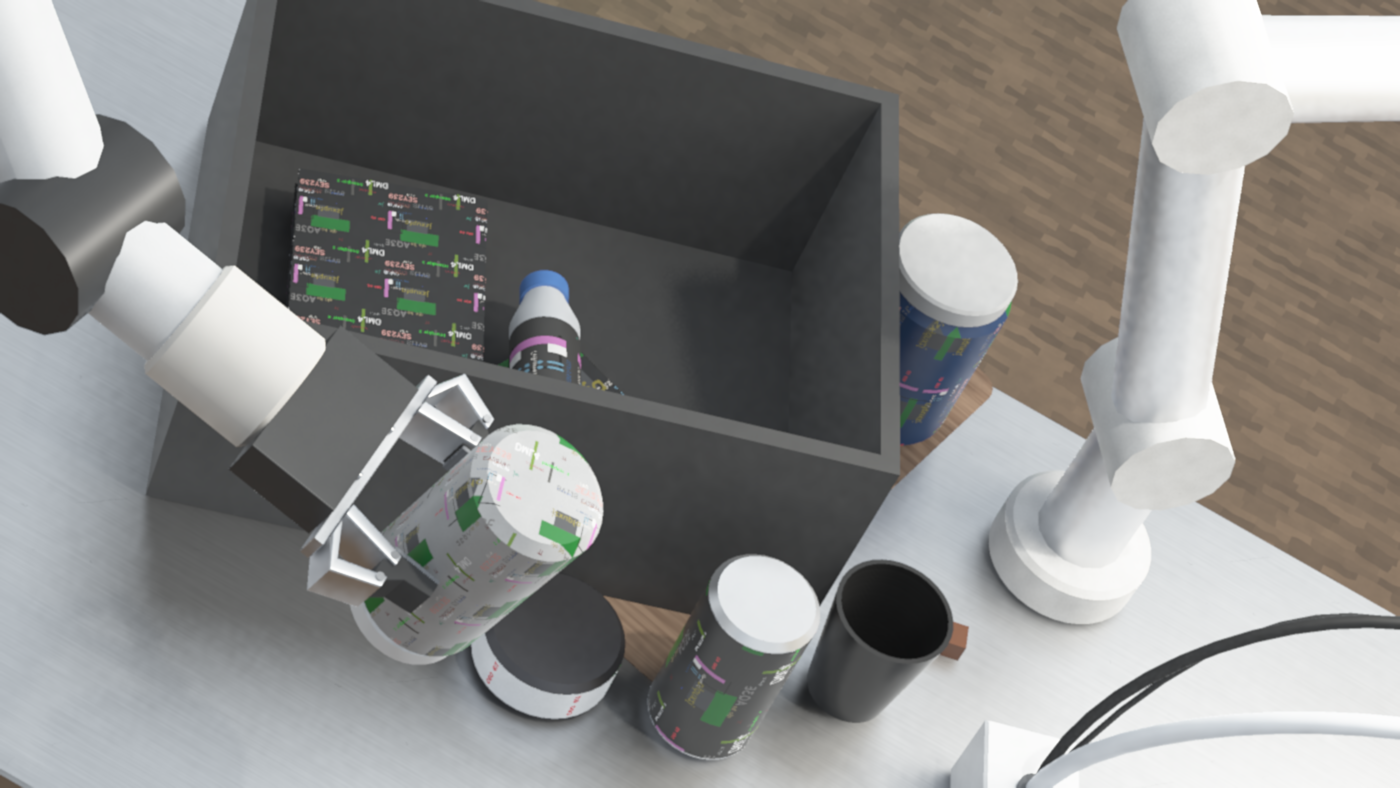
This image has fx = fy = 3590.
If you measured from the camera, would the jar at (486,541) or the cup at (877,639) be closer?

the jar

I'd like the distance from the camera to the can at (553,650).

2.05 m

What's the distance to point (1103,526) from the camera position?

2.19 m

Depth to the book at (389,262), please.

2.18 m

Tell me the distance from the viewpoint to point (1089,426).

3.48 m

